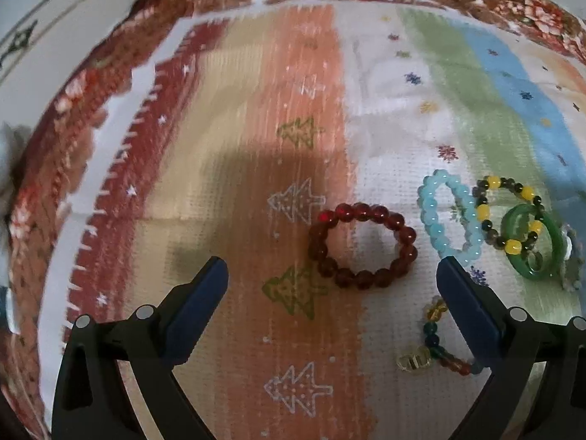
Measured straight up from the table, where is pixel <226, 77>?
0 millimeters
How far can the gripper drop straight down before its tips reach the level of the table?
44 millimeters
